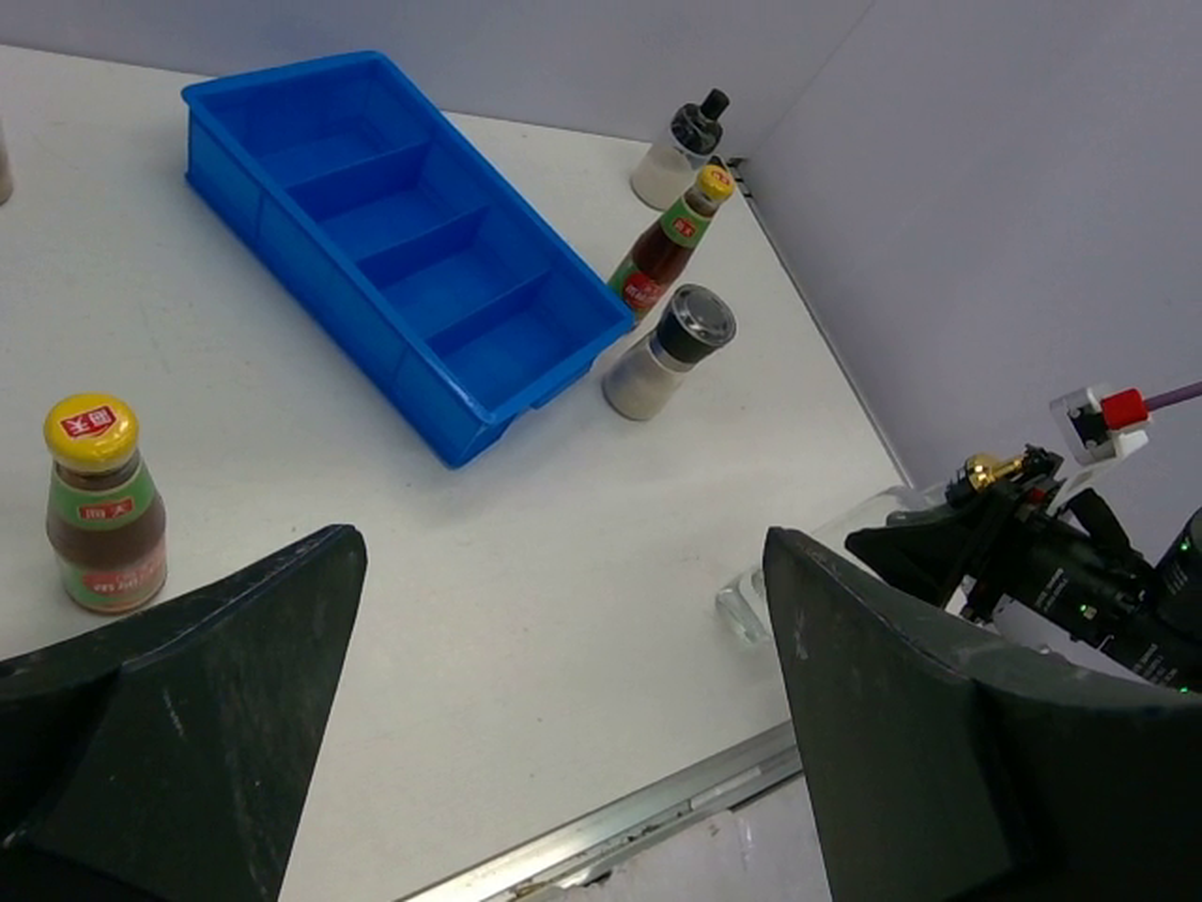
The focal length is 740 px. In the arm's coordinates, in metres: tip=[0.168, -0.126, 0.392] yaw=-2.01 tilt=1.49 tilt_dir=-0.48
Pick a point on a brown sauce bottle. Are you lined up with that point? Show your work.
Brown sauce bottle: at (104, 504)
Going straight down, the gripper lands at: (276, 805)
Error right in the image ≈ -0.119 m
Error up in the image ≈ 0.096 m
Image right, in the arm's axes = (cos(yaw), sin(yaw)) = (cos(-2.01), sin(-2.01)) = (-0.425, -0.905)
Image up, in the arm's axes = (-sin(yaw), cos(yaw)) = (0.905, -0.425)
Move = error right · image right + error up · image up = -0.119 · (-0.425, -0.905) + 0.096 · (0.905, -0.425) = (0.137, 0.067) m
New position = tip + move = (0.168, -0.126) + (0.137, 0.067) = (0.305, -0.059) m
Length of the move = √(0.137² + 0.067²) = 0.153 m
Lined up (within 0.02 m)? 0.153 ≥ 0.02, so no
